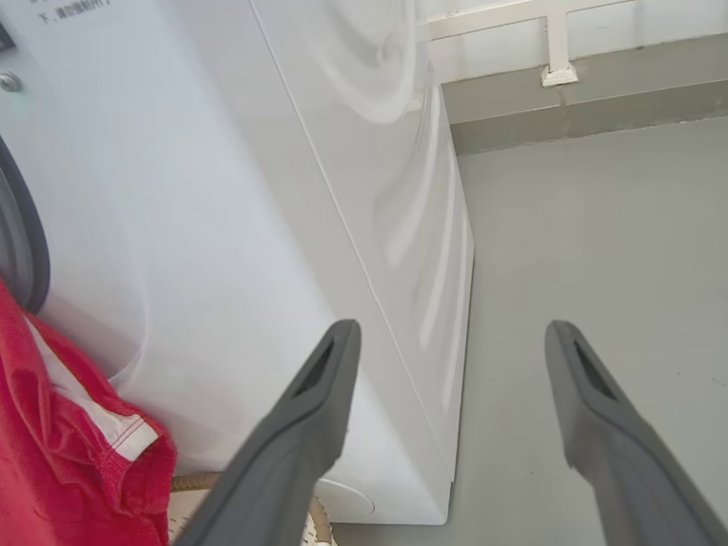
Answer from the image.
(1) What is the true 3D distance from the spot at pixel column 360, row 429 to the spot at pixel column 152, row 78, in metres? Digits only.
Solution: 0.245
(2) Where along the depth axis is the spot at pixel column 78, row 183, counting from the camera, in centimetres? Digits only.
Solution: 24.7
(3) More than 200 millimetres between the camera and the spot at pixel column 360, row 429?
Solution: yes
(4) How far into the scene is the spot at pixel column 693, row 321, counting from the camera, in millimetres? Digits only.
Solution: 507
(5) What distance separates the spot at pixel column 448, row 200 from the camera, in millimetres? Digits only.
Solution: 575
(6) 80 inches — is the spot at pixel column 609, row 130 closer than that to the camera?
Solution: yes
